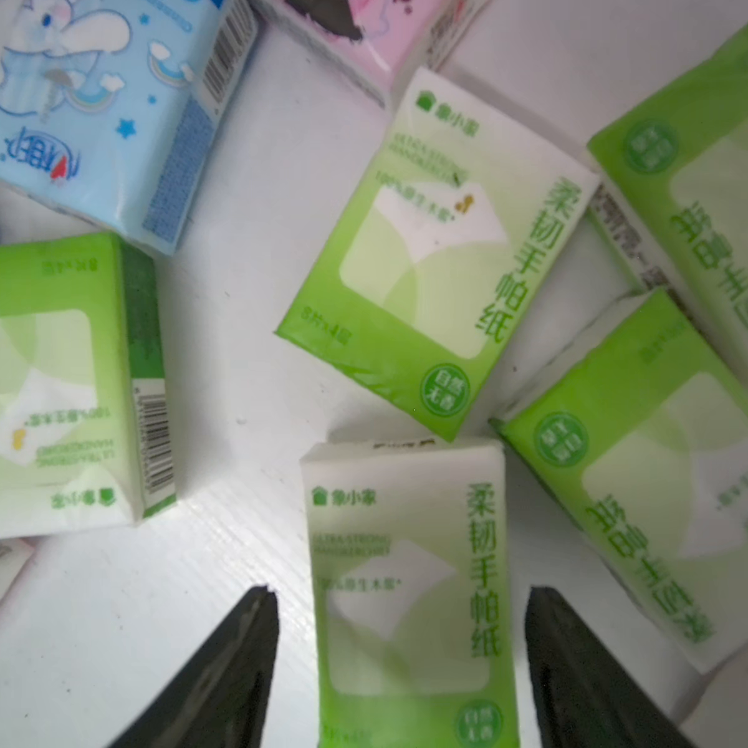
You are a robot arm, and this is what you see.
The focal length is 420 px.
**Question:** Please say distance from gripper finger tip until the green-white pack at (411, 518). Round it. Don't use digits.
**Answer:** two centimetres

